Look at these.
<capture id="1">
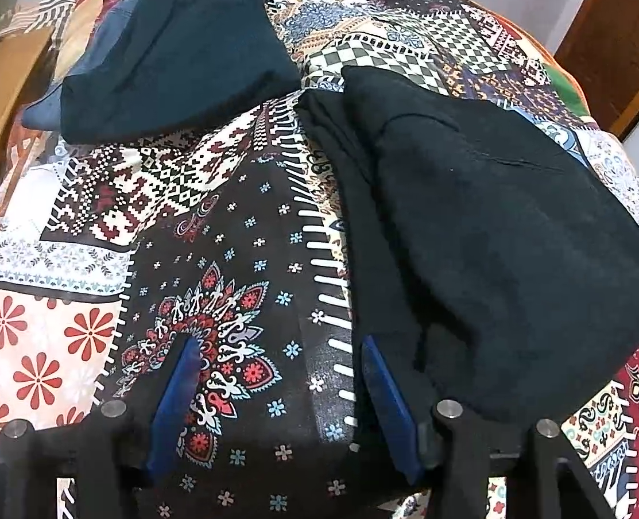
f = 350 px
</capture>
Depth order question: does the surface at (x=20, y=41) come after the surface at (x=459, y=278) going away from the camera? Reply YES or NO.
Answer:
YES
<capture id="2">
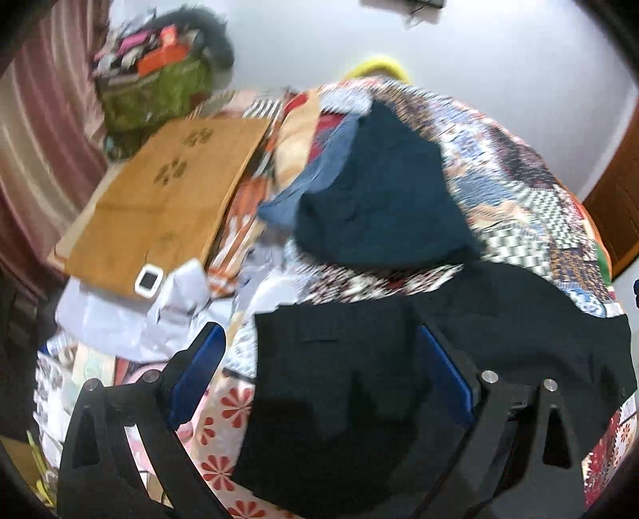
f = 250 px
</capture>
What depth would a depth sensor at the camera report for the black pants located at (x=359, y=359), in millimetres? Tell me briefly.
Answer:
About 195 millimeters.
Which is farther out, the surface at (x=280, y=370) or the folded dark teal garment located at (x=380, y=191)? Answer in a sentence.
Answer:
The folded dark teal garment located at (x=380, y=191) is the more distant one.
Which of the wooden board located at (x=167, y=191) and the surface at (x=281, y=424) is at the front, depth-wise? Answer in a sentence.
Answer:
That's the surface at (x=281, y=424).
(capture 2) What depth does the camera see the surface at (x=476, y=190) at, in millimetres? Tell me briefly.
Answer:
Roughly 375 millimeters.
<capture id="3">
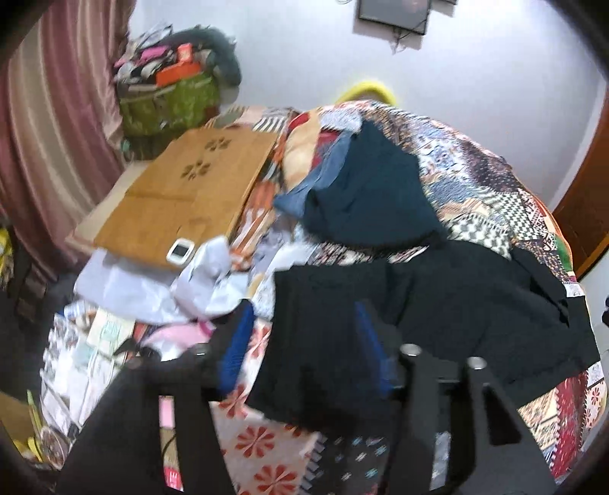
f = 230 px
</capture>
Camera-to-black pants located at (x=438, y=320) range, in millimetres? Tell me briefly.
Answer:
Close to 217 millimeters.
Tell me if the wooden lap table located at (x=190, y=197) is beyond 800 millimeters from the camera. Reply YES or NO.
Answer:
NO
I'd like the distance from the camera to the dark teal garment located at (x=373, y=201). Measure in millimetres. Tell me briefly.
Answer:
About 418 millimeters.
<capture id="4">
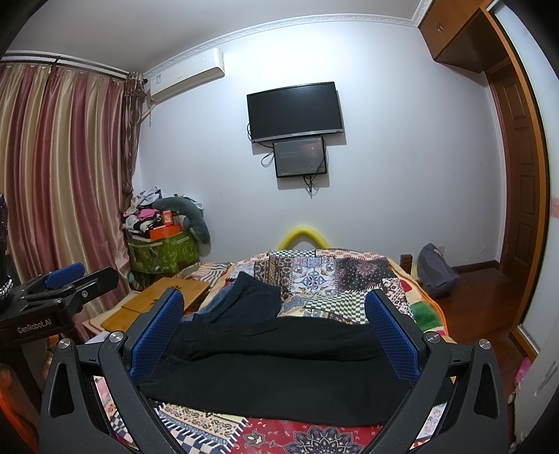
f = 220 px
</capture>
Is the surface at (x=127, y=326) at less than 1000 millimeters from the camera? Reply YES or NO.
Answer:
YES
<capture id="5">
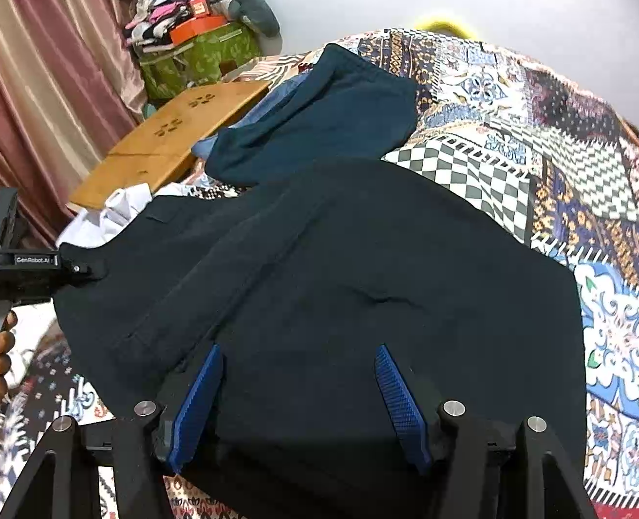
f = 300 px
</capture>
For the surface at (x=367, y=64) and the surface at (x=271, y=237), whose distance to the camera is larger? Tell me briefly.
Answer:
Farther: the surface at (x=367, y=64)
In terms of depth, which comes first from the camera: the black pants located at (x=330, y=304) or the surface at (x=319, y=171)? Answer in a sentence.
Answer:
The black pants located at (x=330, y=304) are the nearer one.
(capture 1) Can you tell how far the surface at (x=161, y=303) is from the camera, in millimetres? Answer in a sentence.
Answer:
It's roughly 190 millimeters from the lens.
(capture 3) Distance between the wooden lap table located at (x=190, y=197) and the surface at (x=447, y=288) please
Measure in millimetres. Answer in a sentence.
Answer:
My estimate is 491 millimeters.
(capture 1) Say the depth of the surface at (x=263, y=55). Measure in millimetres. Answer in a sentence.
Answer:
The surface at (x=263, y=55) sits about 341 millimeters away.
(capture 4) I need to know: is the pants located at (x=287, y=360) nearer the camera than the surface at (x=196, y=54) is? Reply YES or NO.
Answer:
YES
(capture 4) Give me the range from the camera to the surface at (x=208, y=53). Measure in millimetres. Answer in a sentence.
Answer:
It's about 1431 millimeters away.
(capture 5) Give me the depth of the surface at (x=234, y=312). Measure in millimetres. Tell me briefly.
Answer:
Estimated at 142 millimeters.
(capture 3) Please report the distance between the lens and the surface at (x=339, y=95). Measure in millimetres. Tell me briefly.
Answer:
Somewhere near 1267 millimeters.
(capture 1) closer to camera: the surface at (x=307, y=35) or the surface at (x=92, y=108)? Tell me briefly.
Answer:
The surface at (x=92, y=108), it seems.
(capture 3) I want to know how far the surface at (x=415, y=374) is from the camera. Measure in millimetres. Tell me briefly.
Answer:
About 62 millimeters.
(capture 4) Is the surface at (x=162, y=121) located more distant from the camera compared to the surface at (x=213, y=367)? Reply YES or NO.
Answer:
YES
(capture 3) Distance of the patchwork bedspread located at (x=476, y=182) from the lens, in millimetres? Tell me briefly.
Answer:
Somewhere near 558 millimeters.
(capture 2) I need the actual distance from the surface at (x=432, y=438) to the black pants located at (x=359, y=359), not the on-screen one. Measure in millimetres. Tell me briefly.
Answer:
Roughly 93 millimeters in a straight line.
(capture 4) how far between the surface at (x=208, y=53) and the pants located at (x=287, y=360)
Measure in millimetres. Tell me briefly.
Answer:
Just about 2272 millimeters.
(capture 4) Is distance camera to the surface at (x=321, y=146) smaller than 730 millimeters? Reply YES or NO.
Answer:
NO
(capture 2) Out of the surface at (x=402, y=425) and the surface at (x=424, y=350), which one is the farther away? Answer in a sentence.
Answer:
It would be the surface at (x=402, y=425).
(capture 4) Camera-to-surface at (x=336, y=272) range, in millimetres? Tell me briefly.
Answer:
886 millimeters or so.
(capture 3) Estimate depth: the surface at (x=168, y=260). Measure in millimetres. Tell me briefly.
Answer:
Roughly 347 millimeters.
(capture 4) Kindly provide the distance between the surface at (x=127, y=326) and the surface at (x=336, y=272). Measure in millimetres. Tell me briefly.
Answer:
roughly 904 millimeters
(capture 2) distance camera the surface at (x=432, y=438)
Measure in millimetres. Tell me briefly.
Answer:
Looks like 134 millimeters.
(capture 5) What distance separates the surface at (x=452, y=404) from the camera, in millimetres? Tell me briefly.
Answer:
About 72 millimeters.
